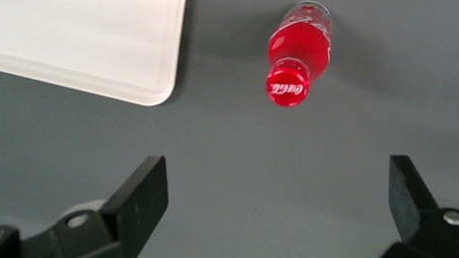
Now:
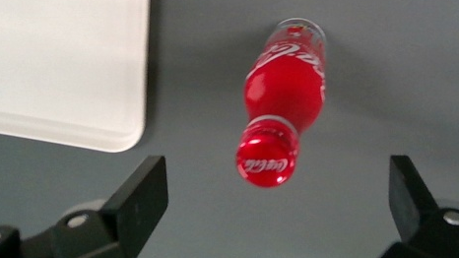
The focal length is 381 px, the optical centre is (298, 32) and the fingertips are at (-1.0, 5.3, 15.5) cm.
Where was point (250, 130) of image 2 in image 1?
[275, 66]
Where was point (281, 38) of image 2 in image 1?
[297, 12]
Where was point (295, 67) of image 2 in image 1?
[310, 30]
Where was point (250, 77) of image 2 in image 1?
[273, 36]
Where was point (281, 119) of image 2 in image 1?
[299, 61]
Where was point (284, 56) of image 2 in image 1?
[300, 22]
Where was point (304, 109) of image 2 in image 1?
[315, 59]
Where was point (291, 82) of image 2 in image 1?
[306, 38]
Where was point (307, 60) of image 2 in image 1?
[318, 27]
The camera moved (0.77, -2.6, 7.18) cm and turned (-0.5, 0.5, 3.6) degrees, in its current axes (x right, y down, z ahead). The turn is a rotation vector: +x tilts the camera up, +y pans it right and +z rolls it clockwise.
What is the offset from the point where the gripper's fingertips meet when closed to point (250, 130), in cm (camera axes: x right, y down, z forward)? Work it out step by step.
Match in image 1: (275, 66)
Lens distortion: small
With the camera's turn undone = (275, 66) rotated by (0.5, -0.5, -3.6) degrees = (274, 64)
Disparity in y = 64 - 130 = -66 px
Pixels from centre = 64 - 32 = 32 px
Depth = (focal length × move down - pixels from centre × move ahead) / disparity = (381 × (-2.6) - 32 × 7.18) / (-66) = (-990.6 - 229.76) / (-66) = -1220.36 / (-66) = 18.5 cm
Right of the camera = (x - centre x) × depth / focal length = (250 - 298) × 18.5 / 381 = -2.3 cm
Down from the camera = (y - centre y) × depth / focal length = (130 - 32) × 18.5 / 381 = 4.8 cm
Offset = (right, down, depth) - fingertips = (-2.3, 4.8, 18.5) - (-1.0, 5.3, 15.5) = (-1.3, -0.5, 3.0) cm
Between the fingers? no
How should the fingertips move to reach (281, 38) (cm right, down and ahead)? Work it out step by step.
Match in image 1: (297, 12)
Lens distortion: small
With the camera's turn undone = (297, 12) rotated by (0.5, -0.5, -3.6) degrees = (292, 9)
Disparity in y = 9 - 38 = -29 px
Pixels from centre = 9 - 32 = -23 px
Depth = (focal length × move down - pixels from centre × move ahead) / disparity = (381 × (-2.6) - (-23) × 7.18) / (-29) = (-990.6 - (-165.14)) / (-29) = -825.46 / (-29) = 28.5 cm
Right of the camera = (x - centre x) × depth / focal length = (281 - 298) × 28.5 / 381 = -1.3 cm
Down from the camera = (y - centre y) × depth / focal length = (38 - 32) × 28.5 / 381 = 0.4 cm
Offset = (right, down, depth) - fingertips = (-1.3, 0.4, 28.5) - (-1.0, 5.3, 15.5) = (-0.3, -4.9, 13.0) cm
Between the fingers? no
